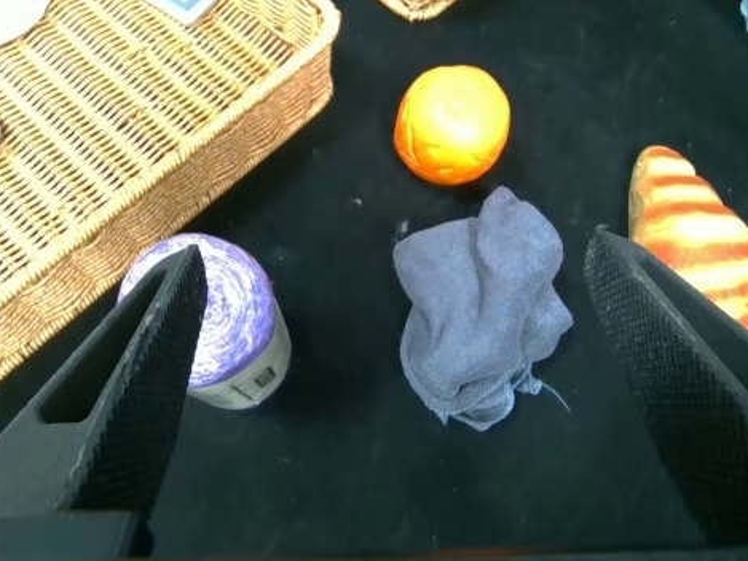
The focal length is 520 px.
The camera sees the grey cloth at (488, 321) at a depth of 10 inches.
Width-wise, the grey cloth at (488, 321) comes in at 4 inches.
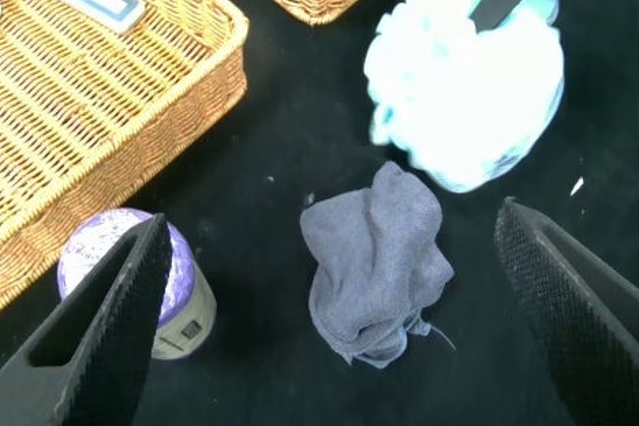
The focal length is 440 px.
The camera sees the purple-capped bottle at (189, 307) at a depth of 9 inches.
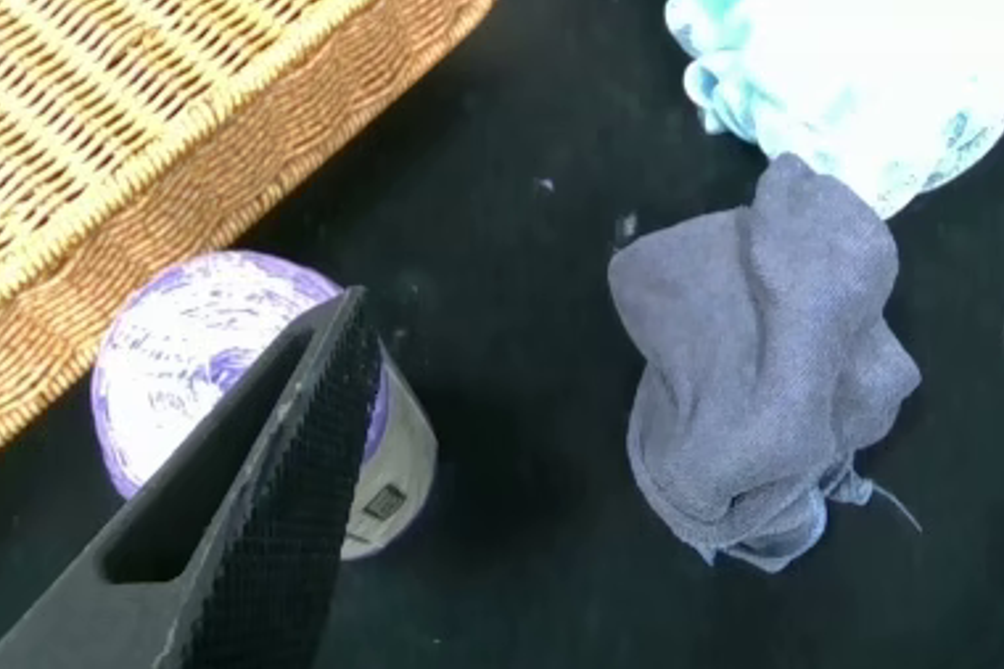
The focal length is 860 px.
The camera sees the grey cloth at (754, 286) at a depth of 11 inches.
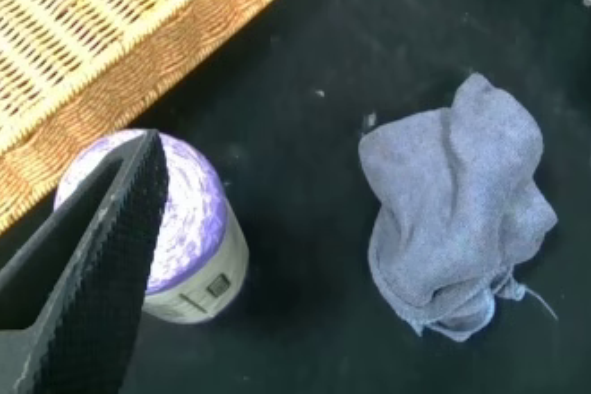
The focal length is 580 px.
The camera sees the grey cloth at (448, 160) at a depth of 11 inches.
